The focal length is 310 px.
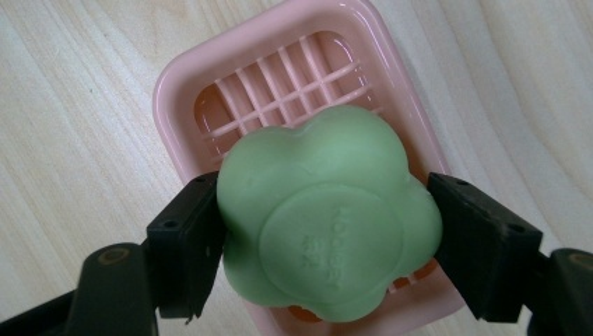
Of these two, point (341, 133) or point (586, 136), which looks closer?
point (341, 133)

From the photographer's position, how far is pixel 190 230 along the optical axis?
0.066 meters

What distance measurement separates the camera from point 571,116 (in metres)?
0.128

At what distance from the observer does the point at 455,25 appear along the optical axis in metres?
0.126

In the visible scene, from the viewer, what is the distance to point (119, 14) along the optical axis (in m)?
0.134

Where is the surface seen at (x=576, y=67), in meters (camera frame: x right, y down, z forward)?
(0.116, -0.041, 0.125)

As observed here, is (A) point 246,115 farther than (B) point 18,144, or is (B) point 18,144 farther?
(B) point 18,144

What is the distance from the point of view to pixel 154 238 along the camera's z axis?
0.064 m

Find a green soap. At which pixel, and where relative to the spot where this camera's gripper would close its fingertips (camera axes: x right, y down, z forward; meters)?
(326, 216), offset (-0.002, 0.004, -0.048)

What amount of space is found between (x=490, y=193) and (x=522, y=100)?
0.042 m

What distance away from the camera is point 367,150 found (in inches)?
2.48

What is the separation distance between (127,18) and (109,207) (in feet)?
0.284

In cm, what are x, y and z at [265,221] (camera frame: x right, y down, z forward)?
(-0.7, 1.2, 6.6)

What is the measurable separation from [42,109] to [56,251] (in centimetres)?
6.7

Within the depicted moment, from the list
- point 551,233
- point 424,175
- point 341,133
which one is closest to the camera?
point 341,133

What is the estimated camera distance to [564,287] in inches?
2.15

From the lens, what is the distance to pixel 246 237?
69 millimetres

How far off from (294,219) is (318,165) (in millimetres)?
12
